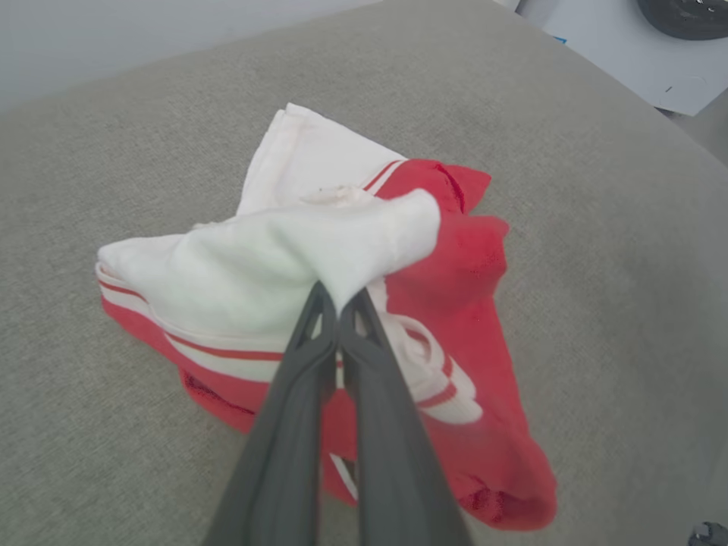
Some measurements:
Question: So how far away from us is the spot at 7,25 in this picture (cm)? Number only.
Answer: 31.7

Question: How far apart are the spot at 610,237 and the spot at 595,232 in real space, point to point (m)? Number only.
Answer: 0.013

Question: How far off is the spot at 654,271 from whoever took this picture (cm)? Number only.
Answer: 27.8

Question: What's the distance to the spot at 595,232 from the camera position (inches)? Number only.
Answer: 11.1

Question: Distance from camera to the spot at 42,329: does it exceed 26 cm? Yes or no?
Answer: no

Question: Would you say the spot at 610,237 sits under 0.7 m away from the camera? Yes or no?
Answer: yes

